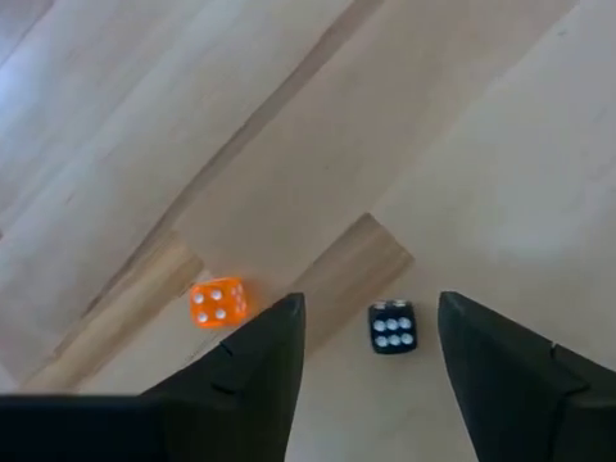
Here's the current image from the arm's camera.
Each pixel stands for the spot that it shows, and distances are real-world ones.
Any idea how far the spot at pixel (267, 243) is from the spot at pixel (55, 19)?
Roughly 4.4 in.
Find the depth of the spot at pixel (427, 303).
Roughly 5.1 in.
How far away does the spot at pixel (520, 230) sit from the point where this was shot?
Roughly 4.9 in.
Any idea how far the spot at pixel (427, 303) is from the spot at pixel (336, 327)?
Roughly 1.2 in.
3 in: is the spot at pixel (348, 410) farther than that from the camera? (Y/N)
Y.
Depth to the spot at pixel (55, 19), please.
Roughly 6.1 in.
